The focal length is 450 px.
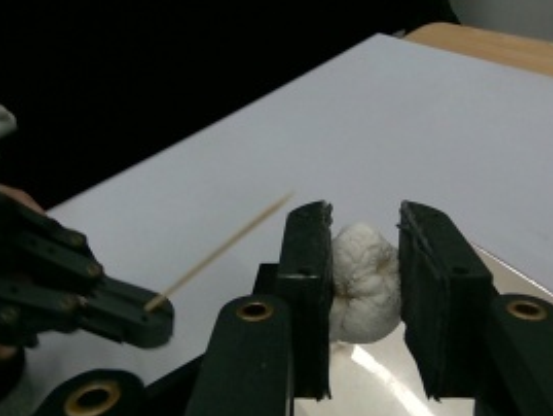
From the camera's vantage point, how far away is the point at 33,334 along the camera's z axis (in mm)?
217

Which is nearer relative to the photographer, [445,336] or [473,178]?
[445,336]

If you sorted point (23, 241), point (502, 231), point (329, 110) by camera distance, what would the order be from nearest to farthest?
point (23, 241)
point (502, 231)
point (329, 110)

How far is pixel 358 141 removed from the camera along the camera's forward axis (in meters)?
0.423

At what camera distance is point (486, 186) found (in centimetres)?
32.1

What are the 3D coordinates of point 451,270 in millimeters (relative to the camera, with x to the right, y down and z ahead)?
(29, 10, 72)

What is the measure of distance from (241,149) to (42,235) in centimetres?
27.1

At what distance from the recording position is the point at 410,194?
343 millimetres

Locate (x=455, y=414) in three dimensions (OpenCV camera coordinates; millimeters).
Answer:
(88, 102, 210)

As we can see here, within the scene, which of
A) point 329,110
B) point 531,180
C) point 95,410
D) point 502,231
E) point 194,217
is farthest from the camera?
point 329,110

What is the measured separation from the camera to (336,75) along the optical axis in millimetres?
551

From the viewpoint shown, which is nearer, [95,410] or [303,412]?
[95,410]

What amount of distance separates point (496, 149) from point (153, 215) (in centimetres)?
31.5

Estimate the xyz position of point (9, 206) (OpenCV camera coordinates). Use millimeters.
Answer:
(-124, 0, 224)

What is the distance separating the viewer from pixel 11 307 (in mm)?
209

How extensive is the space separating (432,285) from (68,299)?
193mm

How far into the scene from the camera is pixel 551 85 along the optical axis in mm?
387

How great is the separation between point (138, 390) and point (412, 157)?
0.351 metres

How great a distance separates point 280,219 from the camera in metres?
0.372

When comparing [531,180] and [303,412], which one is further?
[531,180]

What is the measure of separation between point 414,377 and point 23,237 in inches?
8.24

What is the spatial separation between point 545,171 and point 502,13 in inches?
43.08

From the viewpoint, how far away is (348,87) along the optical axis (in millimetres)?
514
